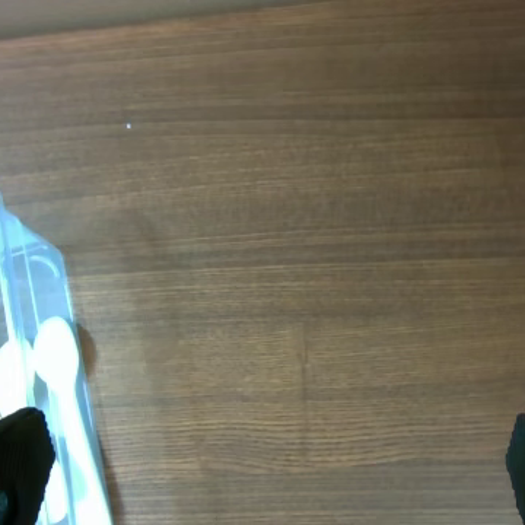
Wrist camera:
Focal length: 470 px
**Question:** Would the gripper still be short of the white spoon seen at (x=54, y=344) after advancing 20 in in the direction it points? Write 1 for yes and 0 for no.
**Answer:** 0

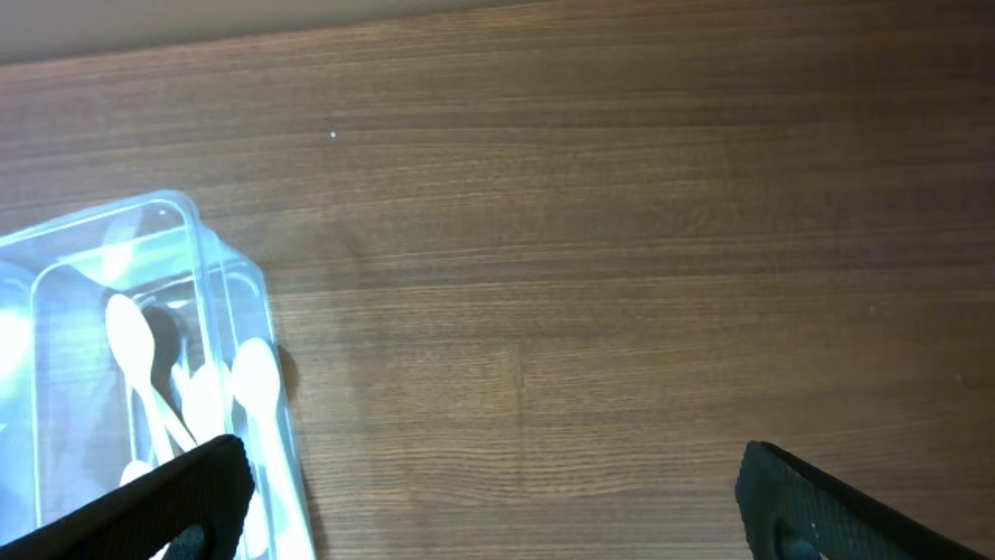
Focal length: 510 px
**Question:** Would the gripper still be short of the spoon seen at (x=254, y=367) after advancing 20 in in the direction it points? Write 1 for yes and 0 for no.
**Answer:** 0

